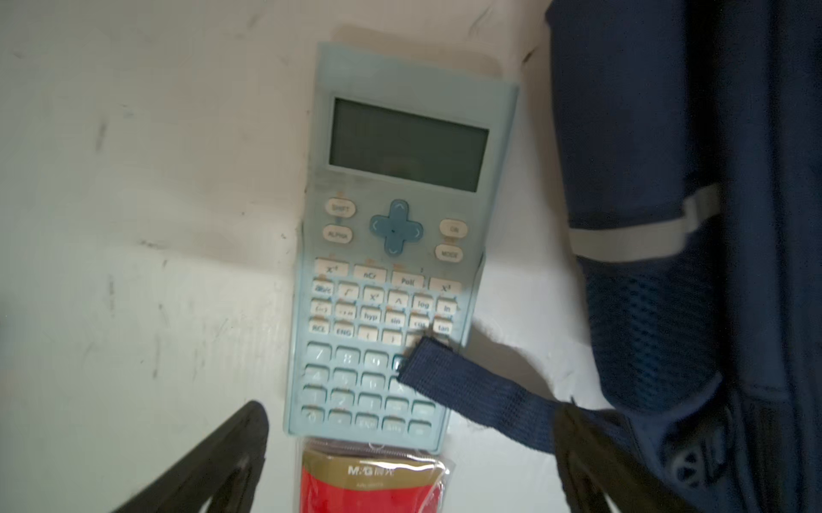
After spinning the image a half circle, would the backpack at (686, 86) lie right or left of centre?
left
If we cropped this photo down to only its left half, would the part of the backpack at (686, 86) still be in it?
no
